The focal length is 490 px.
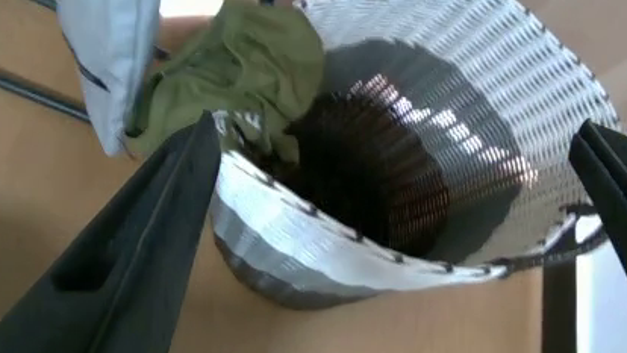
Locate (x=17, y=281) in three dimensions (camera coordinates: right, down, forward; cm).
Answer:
(-38.8, 13.8, 68.5)

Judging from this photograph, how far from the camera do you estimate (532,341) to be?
0.929 m

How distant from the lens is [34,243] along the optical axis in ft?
2.315

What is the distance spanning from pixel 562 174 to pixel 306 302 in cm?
41.0

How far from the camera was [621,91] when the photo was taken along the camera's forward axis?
87.2 centimetres

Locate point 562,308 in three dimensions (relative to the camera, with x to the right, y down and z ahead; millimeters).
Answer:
(493, 262, 928)

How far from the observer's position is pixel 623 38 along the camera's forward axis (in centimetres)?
76.4

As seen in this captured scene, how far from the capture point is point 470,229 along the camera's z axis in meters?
0.716

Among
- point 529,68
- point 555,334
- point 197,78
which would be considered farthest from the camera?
point 555,334

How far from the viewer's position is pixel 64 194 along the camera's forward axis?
74.0 centimetres

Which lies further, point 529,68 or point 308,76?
point 529,68

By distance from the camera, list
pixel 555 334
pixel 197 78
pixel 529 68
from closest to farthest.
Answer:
pixel 197 78
pixel 529 68
pixel 555 334

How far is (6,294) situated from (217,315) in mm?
272

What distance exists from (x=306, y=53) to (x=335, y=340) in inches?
20.97

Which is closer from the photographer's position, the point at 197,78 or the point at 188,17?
the point at 197,78

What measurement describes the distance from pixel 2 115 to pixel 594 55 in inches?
37.72

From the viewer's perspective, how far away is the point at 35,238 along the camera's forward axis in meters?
0.709

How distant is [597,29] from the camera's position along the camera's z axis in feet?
2.506

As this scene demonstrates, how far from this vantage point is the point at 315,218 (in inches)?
15.06

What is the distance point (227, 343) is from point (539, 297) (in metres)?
0.628

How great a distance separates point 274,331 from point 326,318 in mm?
88

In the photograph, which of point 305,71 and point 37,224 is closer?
point 305,71

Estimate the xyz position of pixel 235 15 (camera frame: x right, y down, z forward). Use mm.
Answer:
(-60, -124, 383)
